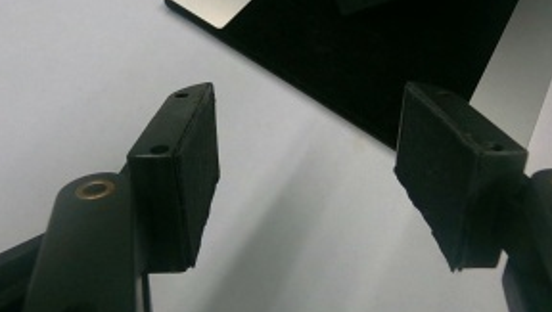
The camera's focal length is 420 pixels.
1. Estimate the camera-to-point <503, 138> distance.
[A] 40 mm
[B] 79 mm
B
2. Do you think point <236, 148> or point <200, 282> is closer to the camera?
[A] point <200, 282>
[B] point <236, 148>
A
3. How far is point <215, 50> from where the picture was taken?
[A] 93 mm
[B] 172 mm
B
